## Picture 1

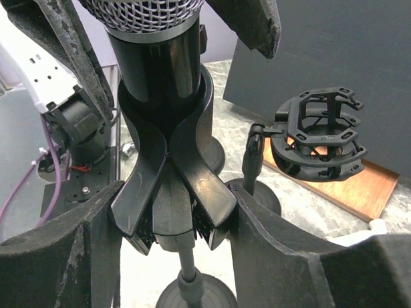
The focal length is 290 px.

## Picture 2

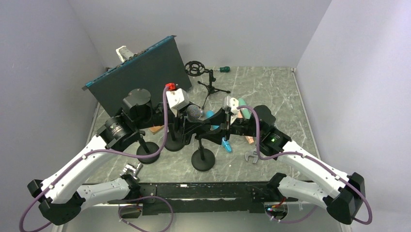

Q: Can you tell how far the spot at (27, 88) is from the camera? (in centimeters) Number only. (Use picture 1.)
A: 39.8
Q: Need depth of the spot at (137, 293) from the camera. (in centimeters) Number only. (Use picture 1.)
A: 39.1
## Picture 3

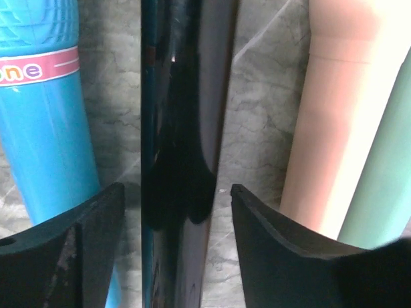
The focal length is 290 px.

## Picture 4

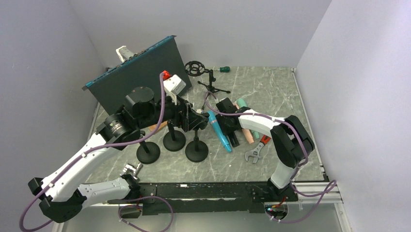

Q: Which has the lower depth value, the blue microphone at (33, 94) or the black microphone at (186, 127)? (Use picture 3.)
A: blue microphone
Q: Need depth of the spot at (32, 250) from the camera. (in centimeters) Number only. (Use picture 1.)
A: 6.0
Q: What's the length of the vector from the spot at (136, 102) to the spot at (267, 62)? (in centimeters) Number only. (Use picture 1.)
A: 42.9
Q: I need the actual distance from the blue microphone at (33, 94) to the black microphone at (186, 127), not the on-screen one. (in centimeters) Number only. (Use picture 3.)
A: 5.9
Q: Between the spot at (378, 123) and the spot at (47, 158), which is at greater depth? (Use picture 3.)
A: spot at (378, 123)
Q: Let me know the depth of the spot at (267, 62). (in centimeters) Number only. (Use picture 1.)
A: 51.2
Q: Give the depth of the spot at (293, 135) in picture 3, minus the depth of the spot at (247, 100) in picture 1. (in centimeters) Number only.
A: -40.9
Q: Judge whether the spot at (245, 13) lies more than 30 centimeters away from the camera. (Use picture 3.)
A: no
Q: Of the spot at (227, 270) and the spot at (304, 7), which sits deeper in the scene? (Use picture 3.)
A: spot at (227, 270)
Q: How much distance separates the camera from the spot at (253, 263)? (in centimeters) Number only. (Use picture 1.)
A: 8.6
